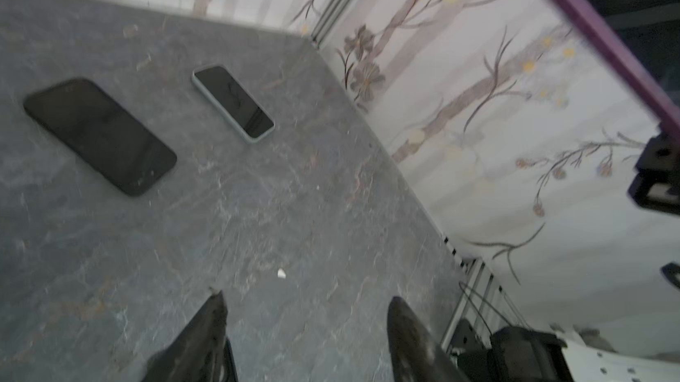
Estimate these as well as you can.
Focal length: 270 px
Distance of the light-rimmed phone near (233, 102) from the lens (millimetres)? About 466 mm
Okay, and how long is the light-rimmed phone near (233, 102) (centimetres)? About 15.2 cm
